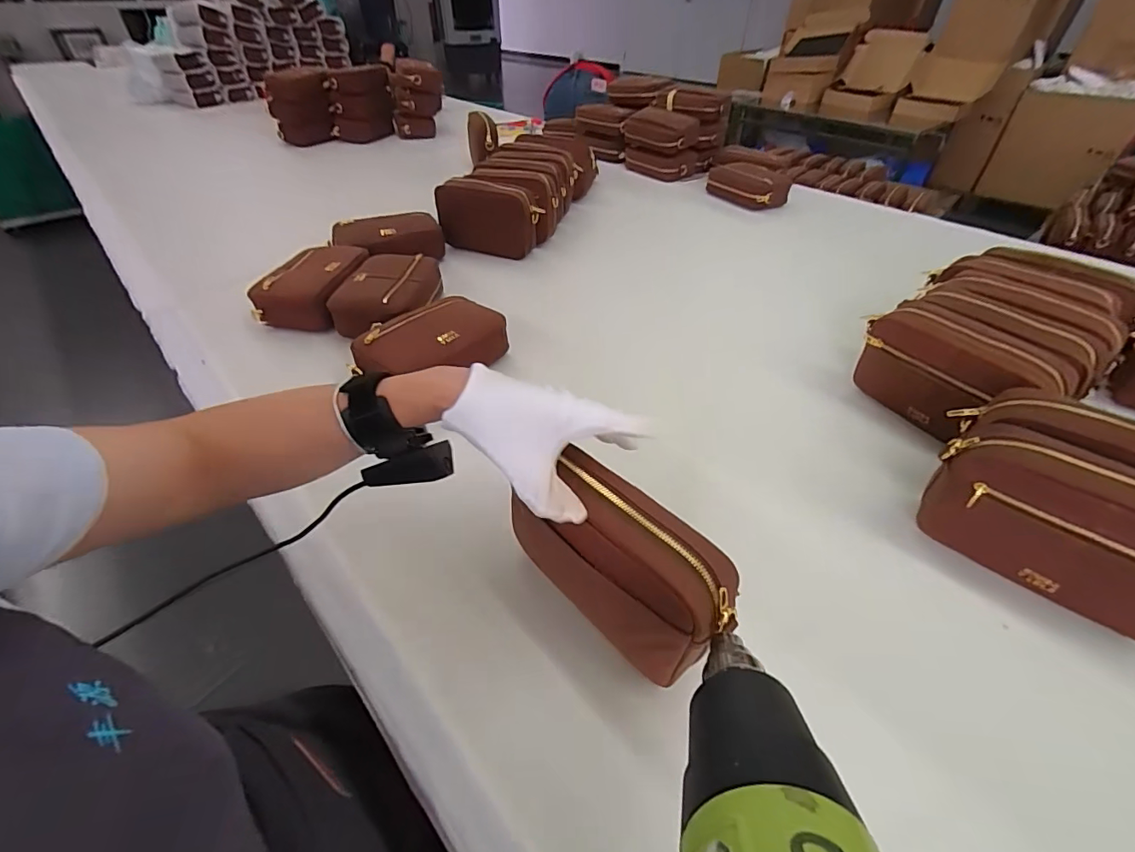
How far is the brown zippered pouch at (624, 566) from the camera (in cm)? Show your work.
Endpoints: (562, 454), (733, 631)
Actual size ≈ 18.8 cm
Size in the image = √((733 - 562)² + (631 - 454)²) = 246 px
Focal length ≈ 480 px
Distance from the camera = focal length · actual size / size in the image = 480 · 18.8 / 246 = 36.7 cm
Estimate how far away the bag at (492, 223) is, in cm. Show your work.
Endpoints: (435, 207), (536, 229)
Actual size ≈ 20.3 cm
Size in the image = √((536 - 435)² + (229 - 207)²) = 103 px
Distance from the camera = focal length · actual size / size in the image = 480 · 20.3 / 103 = 94.6 cm
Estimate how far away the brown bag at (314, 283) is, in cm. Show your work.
Endpoints: (254, 314), (368, 253)
Actual size ≈ 21.0 cm
Size in the image = √((368 - 254)² + (314 - 253)²) = 129 px
Distance from the camera = focal length · actual size / size in the image = 480 · 21.0 / 129 = 78.1 cm
